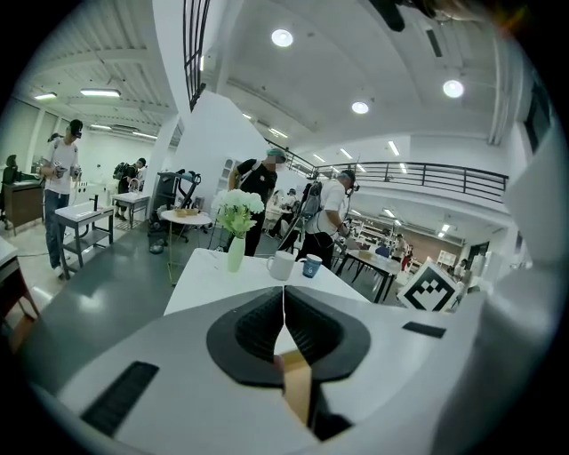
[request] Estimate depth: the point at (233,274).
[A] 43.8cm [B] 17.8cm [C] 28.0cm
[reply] [A] 43.8cm
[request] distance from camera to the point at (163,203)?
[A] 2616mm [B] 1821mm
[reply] [B] 1821mm
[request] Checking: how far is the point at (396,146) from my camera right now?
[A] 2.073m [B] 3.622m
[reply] [B] 3.622m
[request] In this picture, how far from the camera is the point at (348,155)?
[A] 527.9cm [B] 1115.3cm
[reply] [A] 527.9cm
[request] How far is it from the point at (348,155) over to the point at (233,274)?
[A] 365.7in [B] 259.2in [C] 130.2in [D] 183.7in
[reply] [B] 259.2in
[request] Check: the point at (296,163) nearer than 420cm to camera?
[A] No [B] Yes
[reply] [A] No
